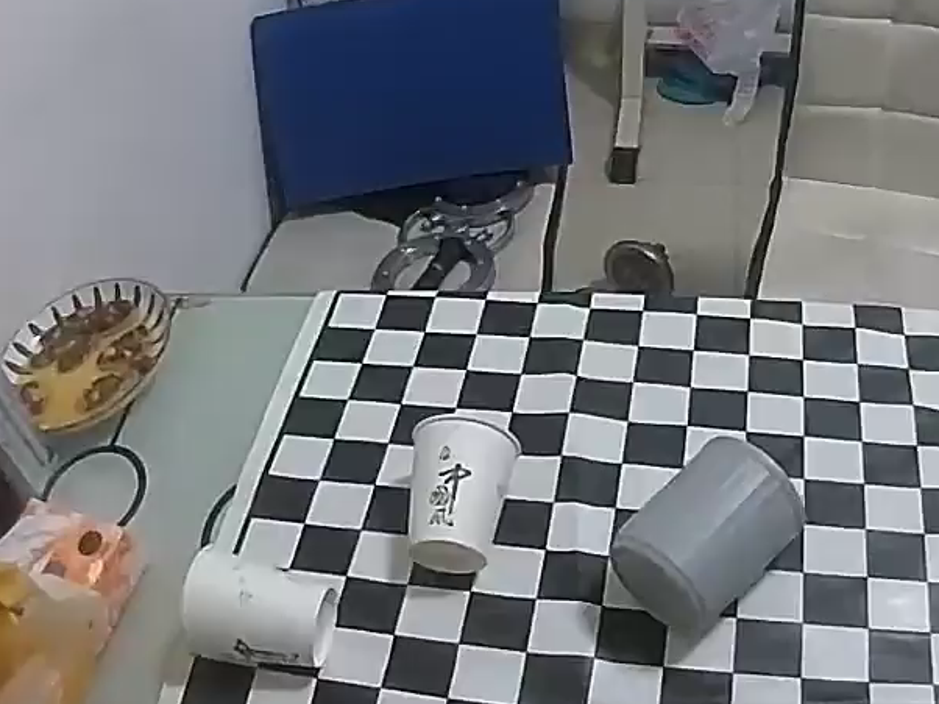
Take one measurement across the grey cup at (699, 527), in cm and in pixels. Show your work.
Physical size ≈ 8.2 cm
Opposite edges: (661, 488), (755, 583)
Size in pixels = sqrt((755 - 661)^2 + (583 - 488)^2) = 134 px
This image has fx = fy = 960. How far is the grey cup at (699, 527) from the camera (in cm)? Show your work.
Distance = focal length * physical size / size in pixels = 960 * 8.2 / 134 = 58.7 cm
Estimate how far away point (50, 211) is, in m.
0.80
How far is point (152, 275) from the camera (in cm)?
101.6
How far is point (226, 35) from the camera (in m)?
1.12
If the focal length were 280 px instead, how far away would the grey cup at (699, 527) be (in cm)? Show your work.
Distance = focal length * physical size / size in pixels = 280 * 8.2 / 134 = 17.1 cm
